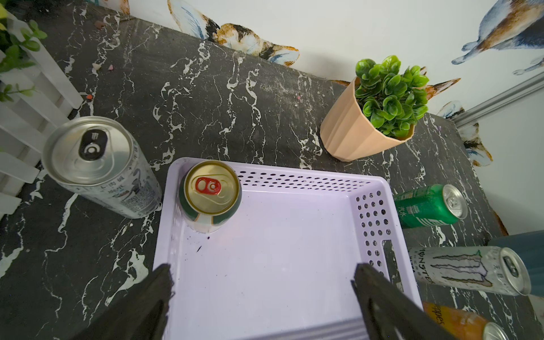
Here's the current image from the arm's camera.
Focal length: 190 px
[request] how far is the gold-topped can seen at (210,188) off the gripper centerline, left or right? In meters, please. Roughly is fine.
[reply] 0.06 meters to the left
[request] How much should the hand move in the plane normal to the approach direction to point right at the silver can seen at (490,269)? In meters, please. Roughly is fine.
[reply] 0.31 meters to the right, then 0.15 meters down
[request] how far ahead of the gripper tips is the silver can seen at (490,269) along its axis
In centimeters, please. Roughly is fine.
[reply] 11 centimeters
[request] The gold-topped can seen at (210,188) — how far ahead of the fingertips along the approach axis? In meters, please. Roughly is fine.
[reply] 0.10 meters
